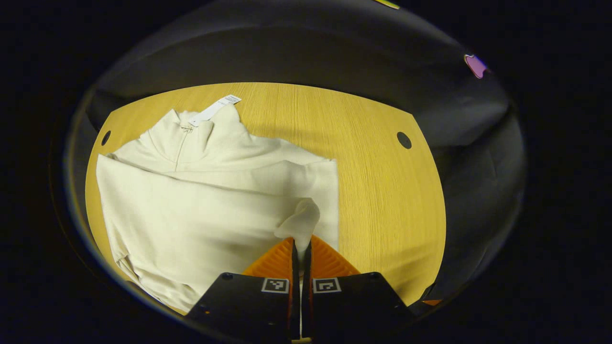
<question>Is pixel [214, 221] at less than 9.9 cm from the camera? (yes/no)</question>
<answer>no</answer>
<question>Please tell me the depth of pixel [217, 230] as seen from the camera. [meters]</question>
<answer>Pixel [217, 230] lies at roughly 0.171 m from the camera.</answer>
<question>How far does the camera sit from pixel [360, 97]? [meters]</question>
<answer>Pixel [360, 97] appears at a camera distance of 0.350 m.</answer>
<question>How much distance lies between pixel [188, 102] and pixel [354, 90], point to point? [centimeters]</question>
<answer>distance from pixel [188, 102] to pixel [354, 90] is roughly 42.8 cm</answer>
